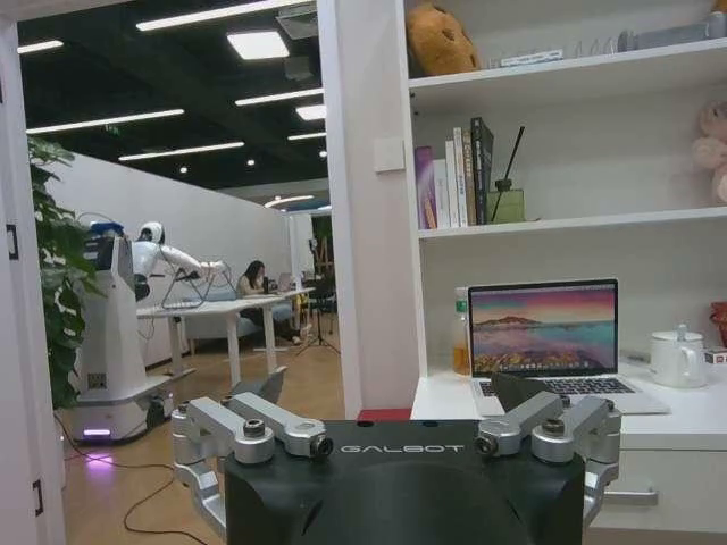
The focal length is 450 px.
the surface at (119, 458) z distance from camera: 2.578m
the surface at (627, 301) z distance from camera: 1.185m
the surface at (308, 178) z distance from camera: 6.784m
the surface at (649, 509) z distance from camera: 0.671m
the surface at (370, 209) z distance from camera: 1.302m
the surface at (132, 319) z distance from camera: 2.865m
